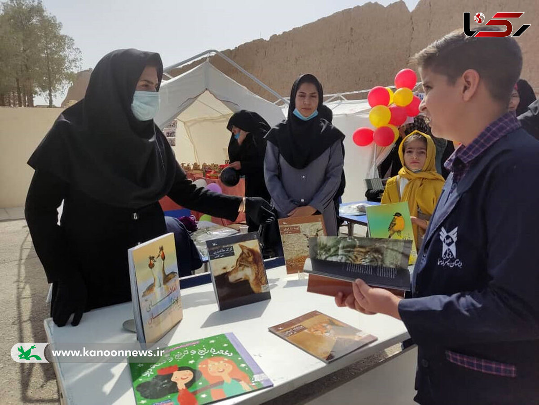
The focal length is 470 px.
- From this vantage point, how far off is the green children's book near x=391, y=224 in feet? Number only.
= 5.6
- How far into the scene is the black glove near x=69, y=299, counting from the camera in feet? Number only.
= 4.3
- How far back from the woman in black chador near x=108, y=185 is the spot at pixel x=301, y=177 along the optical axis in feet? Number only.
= 3.1
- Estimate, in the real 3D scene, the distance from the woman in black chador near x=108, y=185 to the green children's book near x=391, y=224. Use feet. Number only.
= 3.2
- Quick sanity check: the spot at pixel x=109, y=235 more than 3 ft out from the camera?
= yes
